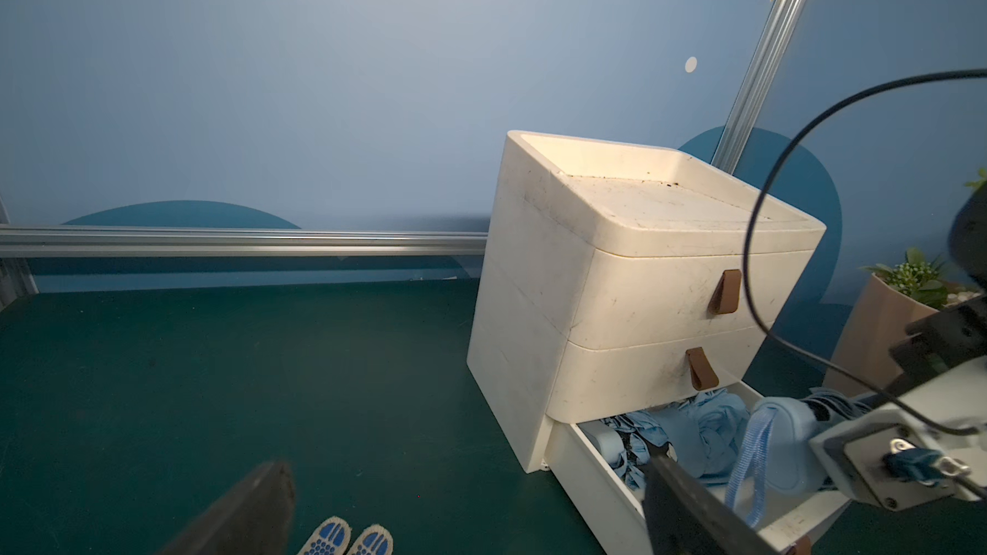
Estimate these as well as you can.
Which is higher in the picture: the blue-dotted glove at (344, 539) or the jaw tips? The jaw tips
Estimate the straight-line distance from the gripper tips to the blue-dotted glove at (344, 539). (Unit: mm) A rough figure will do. 254
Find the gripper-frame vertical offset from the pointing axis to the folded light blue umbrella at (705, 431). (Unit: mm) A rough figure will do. down: 208
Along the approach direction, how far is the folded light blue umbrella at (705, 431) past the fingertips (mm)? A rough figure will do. 182
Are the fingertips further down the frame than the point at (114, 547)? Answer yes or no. No
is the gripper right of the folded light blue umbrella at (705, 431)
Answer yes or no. No
